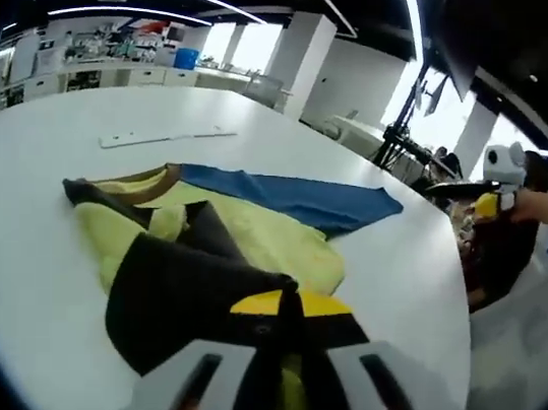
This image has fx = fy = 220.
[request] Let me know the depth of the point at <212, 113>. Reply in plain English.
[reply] The point at <212, 113> sits about 55.8cm away.
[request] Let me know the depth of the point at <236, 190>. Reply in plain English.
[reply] The point at <236, 190> sits about 27.4cm away.
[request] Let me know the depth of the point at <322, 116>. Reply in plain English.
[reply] The point at <322, 116> sits about 462.6cm away.
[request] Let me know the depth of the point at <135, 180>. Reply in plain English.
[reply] The point at <135, 180> sits about 21.5cm away.
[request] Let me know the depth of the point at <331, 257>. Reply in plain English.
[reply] The point at <331, 257> sits about 22.1cm away.
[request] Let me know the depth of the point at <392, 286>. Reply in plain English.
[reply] The point at <392, 286> sits about 21.4cm away.
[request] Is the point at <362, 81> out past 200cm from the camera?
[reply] Yep.
